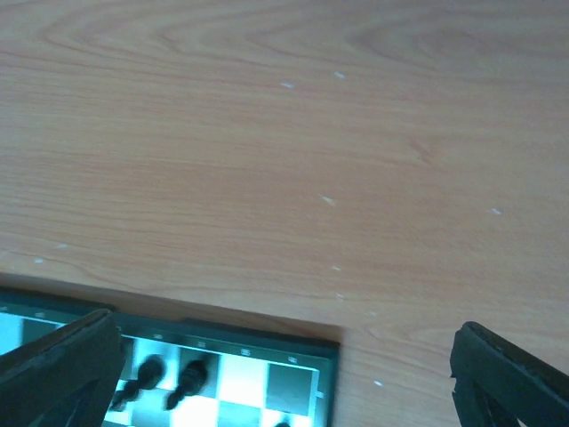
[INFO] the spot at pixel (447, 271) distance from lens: 22.5 cm
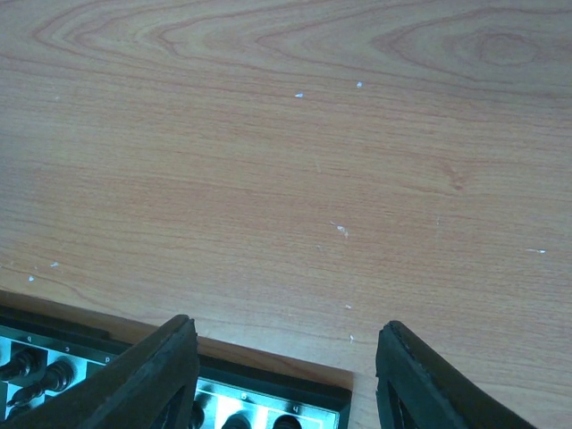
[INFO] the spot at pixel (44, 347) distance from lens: 23.8 cm
